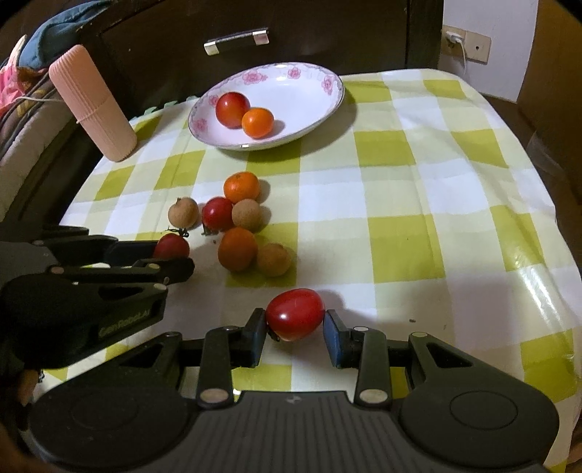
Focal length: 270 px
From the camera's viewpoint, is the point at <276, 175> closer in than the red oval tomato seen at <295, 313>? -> No.
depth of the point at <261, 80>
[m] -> 0.325 m.
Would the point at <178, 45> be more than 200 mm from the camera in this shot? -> Yes.
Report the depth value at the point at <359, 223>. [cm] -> 21.7 cm.
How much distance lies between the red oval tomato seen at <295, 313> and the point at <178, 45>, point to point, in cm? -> 41.2 cm.
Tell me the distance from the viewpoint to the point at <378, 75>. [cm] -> 31.0 cm.
